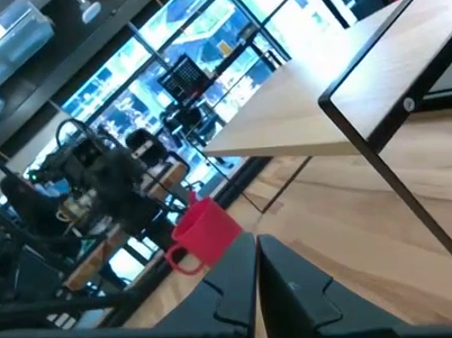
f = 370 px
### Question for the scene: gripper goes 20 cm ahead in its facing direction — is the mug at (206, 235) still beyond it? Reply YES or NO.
YES.

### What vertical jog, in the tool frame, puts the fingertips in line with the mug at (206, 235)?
Down 19.7 cm.

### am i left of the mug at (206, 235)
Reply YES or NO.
NO.

